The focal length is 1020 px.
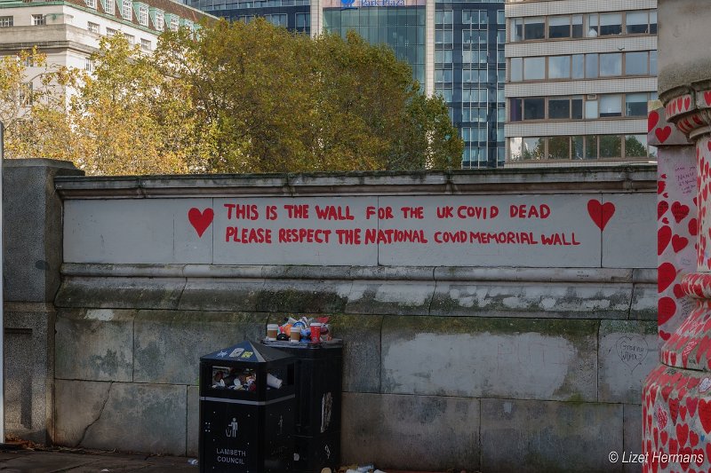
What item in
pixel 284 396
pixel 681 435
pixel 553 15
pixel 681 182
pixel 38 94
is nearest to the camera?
pixel 681 435

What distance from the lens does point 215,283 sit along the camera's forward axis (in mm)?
9500

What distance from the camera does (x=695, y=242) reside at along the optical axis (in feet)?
15.5

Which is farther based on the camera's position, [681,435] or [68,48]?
[68,48]

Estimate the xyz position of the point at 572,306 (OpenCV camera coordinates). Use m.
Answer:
(1.78, 0.58, 8.36)

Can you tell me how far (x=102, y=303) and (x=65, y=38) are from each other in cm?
7216

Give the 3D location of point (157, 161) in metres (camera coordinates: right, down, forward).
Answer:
(-6.55, -2.47, 33.78)

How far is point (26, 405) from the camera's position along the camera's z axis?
9797 mm

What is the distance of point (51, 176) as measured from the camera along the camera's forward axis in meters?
9.93

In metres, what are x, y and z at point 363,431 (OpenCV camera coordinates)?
(0.06, 1.68, 8.74)

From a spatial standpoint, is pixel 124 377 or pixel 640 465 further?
pixel 124 377

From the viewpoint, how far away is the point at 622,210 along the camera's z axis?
27.4 ft

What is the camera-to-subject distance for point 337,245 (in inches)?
362

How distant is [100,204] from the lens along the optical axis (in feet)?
32.7

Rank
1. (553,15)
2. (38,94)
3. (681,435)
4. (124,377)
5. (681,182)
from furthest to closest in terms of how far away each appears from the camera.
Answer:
(553,15) > (38,94) > (124,377) > (681,182) > (681,435)

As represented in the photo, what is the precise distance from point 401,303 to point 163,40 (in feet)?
109

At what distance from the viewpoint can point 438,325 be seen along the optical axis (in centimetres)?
865

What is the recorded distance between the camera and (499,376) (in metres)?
8.45

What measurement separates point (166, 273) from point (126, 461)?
177 cm

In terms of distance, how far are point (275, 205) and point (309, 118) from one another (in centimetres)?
3034

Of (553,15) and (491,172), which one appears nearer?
(491,172)

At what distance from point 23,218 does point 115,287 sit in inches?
44.9

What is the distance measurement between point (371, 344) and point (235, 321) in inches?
50.5
